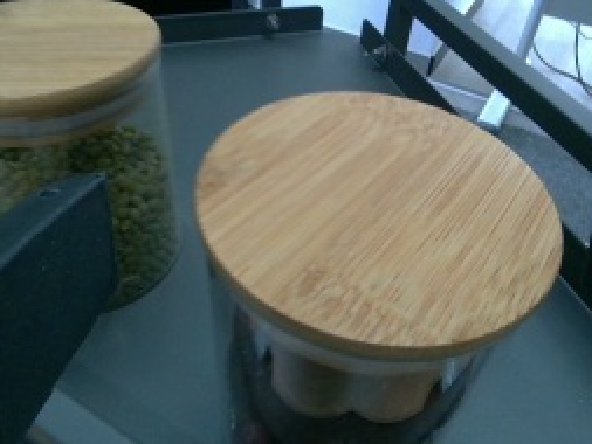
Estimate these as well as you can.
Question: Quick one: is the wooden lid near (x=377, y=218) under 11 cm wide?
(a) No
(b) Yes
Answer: b

